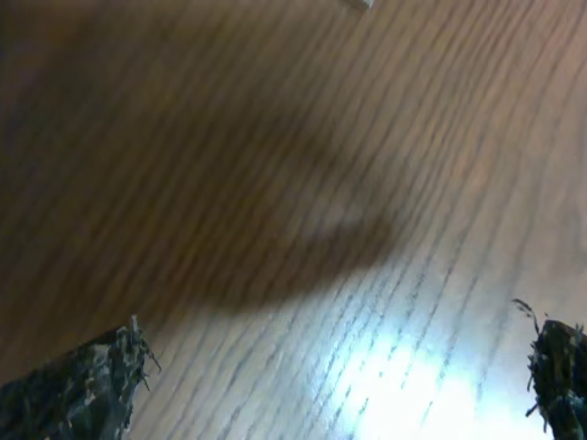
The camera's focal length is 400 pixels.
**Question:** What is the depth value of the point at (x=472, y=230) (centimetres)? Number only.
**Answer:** 13.1

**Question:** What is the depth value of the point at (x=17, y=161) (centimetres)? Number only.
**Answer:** 10.5

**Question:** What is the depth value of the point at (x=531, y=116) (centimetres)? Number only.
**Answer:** 13.1

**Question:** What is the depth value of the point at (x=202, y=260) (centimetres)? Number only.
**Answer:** 11.5

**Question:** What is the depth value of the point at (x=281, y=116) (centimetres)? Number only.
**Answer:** 11.6

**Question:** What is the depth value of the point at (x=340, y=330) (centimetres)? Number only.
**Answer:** 12.5

